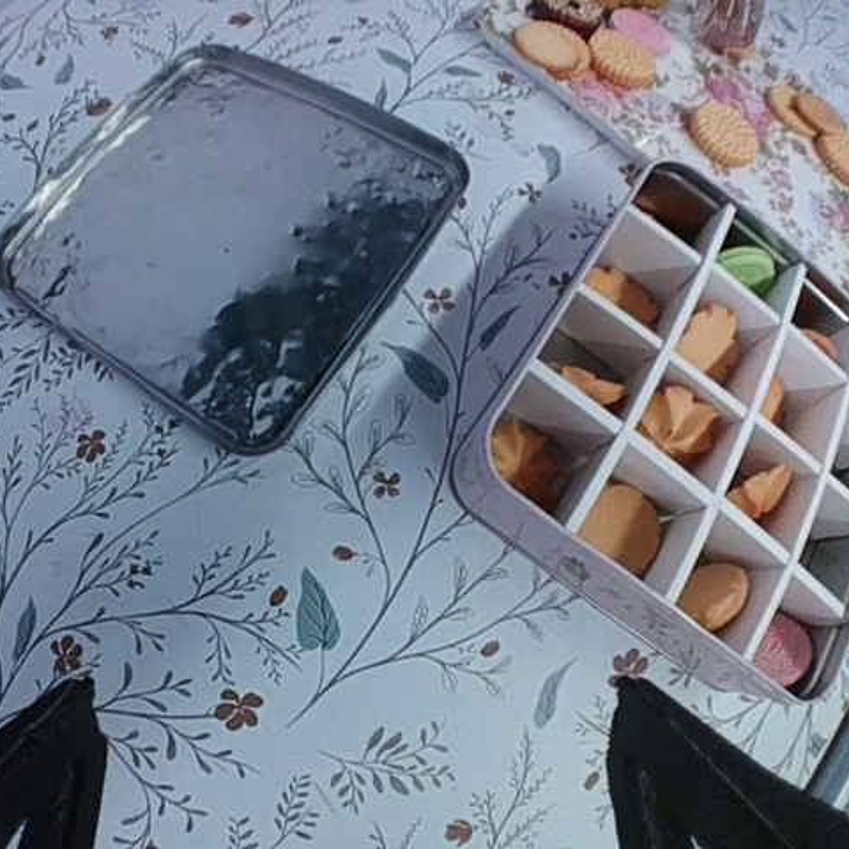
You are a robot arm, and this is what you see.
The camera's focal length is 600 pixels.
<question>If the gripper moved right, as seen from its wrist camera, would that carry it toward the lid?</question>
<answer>no</answer>
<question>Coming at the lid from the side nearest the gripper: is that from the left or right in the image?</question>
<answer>right</answer>
